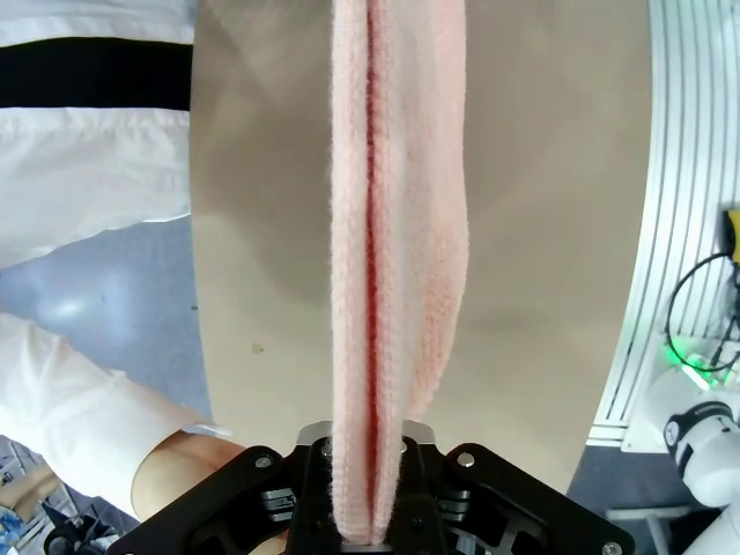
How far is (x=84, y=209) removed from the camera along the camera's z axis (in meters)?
0.410

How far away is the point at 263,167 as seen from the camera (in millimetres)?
512

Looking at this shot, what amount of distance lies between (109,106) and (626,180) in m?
0.608

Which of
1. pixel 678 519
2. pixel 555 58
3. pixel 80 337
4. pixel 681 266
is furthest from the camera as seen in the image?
pixel 80 337

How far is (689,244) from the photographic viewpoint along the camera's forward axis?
52.7 centimetres

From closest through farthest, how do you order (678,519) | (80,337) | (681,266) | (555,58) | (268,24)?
(555,58)
(268,24)
(681,266)
(678,519)
(80,337)

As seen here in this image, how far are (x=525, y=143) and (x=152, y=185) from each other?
0.473m

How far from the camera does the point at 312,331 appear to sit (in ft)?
1.849

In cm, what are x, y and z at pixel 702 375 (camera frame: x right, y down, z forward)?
(54.8, 14.9, 52.0)

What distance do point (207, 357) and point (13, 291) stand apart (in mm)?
2559

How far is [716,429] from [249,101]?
2.572ft

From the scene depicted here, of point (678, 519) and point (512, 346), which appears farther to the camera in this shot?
point (678, 519)

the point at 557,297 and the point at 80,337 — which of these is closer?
the point at 557,297

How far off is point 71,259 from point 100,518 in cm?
216.6

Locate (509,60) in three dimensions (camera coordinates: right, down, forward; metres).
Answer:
(0.158, -0.253, 0.407)

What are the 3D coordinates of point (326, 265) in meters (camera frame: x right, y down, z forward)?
(-0.054, -0.025, 0.531)

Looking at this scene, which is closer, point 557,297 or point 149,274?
point 557,297

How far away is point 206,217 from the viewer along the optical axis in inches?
21.72

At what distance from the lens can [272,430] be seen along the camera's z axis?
637 mm

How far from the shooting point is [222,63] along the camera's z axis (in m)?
0.482

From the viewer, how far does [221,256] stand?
56.4 cm

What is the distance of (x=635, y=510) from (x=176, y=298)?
2.376 m

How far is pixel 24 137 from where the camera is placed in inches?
11.59
